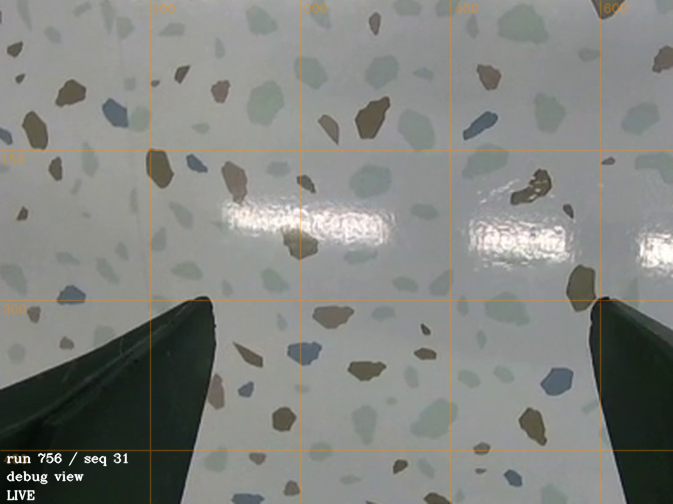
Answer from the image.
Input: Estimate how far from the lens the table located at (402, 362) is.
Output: Around 318 millimetres.
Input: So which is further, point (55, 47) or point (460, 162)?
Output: Point (55, 47).
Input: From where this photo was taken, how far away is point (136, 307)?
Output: Around 365 millimetres.
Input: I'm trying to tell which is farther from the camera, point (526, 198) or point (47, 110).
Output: Point (47, 110).
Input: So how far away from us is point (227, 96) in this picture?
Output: Around 308 millimetres.
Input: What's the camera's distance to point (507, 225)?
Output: Around 280 millimetres.
